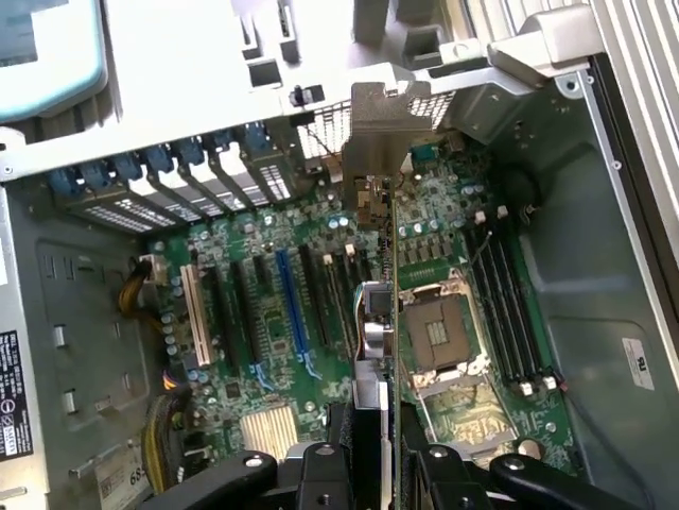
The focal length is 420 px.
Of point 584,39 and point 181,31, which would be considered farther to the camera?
point 181,31

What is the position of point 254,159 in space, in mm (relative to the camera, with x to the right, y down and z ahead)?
(-54, -64, 268)

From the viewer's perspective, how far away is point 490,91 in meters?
0.259

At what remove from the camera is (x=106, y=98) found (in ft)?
1.331

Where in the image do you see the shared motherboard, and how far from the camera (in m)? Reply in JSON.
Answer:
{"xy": [437, 228], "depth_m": 0.366}

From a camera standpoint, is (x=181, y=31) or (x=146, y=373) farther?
(x=181, y=31)

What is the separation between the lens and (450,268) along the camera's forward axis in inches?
14.46

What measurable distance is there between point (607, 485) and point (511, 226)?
0.703ft

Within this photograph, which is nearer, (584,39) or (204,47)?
(584,39)

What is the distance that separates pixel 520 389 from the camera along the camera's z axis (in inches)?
13.39

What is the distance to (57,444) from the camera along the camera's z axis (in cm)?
22.3

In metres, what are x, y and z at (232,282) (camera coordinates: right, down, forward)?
(-0.093, 0.020, 0.369)

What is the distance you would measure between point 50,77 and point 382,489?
45.1cm

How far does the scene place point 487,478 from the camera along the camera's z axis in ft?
0.305

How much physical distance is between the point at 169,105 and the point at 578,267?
1.258 ft

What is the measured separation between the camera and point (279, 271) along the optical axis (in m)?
0.359

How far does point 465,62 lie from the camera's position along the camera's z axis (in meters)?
0.247

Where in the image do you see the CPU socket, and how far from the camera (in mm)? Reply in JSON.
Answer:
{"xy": [437, 332], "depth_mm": 360}

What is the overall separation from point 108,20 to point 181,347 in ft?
1.109
